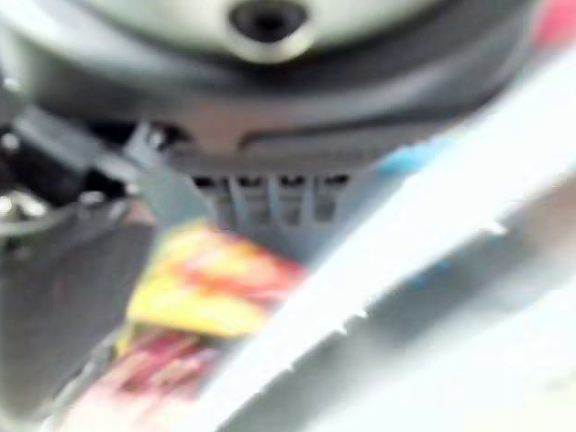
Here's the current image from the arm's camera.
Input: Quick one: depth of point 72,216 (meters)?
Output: 0.163 meters.
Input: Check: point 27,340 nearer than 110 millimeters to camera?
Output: Nope.
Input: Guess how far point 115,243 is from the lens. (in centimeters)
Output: 18.2 centimeters.
